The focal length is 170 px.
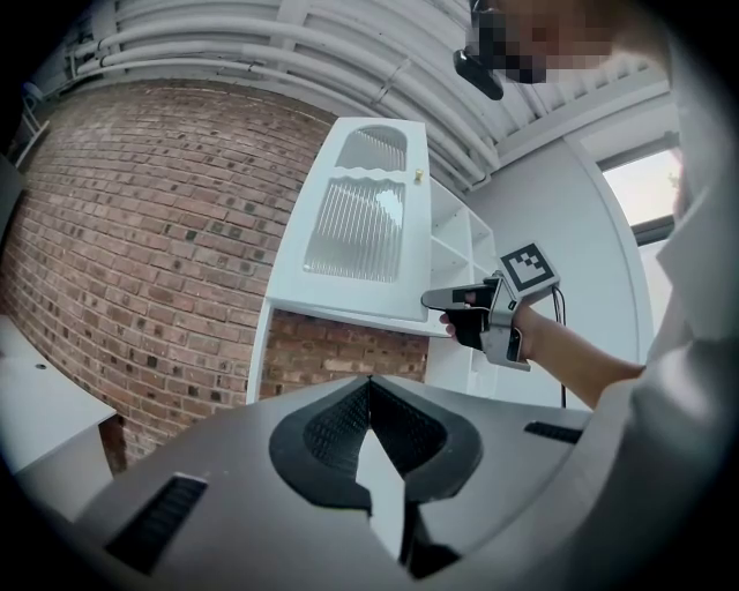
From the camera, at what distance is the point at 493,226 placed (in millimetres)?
1201

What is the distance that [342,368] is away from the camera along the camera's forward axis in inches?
26.44

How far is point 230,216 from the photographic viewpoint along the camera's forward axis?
1.740 feet

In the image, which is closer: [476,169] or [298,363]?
[298,363]

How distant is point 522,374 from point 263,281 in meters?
1.470

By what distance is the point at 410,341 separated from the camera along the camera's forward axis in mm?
865

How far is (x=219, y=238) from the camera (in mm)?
507

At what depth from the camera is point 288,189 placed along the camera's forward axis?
25.86 inches

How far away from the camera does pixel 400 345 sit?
828 mm

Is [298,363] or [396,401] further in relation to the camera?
[298,363]

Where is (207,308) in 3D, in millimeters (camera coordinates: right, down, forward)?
(-543, 56, 464)

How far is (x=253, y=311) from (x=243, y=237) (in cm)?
27.8

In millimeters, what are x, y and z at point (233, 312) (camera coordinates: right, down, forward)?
(-459, 68, 509)

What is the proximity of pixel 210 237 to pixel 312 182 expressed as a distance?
1.504ft

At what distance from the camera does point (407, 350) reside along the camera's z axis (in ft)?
2.776

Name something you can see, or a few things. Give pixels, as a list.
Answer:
- door (358, 231)
- brick wall (150, 231)

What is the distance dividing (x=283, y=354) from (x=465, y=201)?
1917 mm

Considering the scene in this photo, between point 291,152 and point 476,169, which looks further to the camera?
point 476,169
